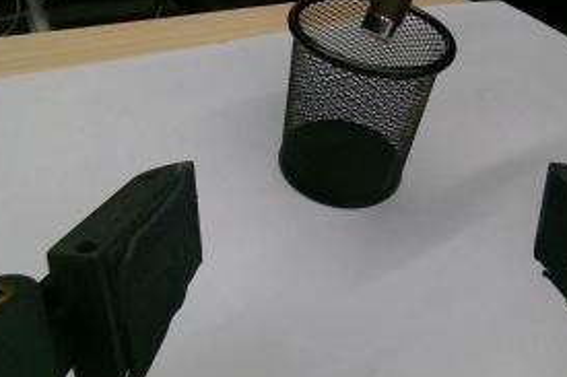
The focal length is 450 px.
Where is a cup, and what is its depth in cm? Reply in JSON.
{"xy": [363, 75], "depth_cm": 21.1}
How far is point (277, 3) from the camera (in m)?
1.054
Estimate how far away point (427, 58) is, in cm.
25.7
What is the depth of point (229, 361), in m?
0.198
